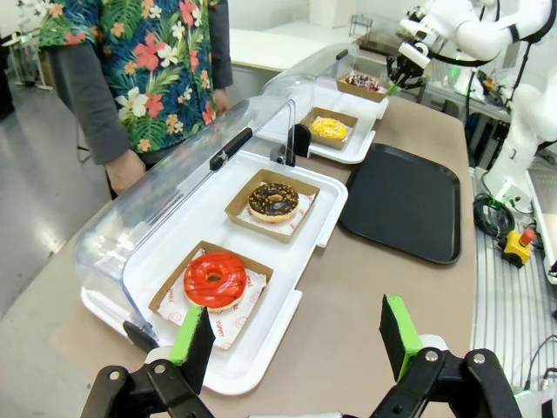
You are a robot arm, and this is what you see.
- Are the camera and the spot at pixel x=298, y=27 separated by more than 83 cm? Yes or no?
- Yes.
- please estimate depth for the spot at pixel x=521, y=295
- ~64.8 cm.
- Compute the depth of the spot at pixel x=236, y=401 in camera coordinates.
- ~35.6 cm.
